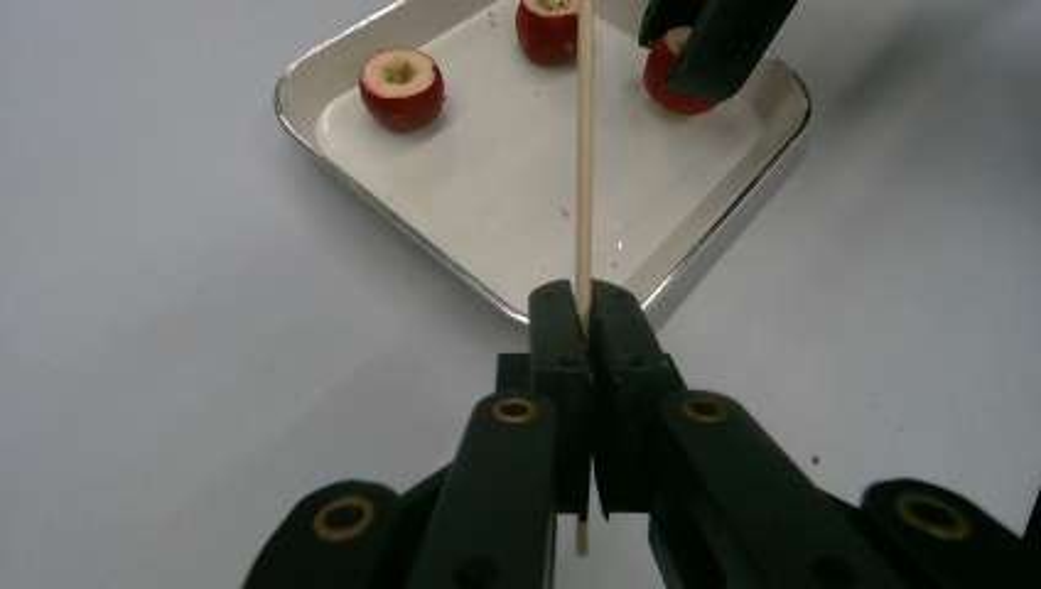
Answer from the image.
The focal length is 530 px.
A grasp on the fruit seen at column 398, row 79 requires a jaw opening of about 1.1 inches.
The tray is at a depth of 7.3 inches.
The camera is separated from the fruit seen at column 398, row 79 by 7.5 inches.
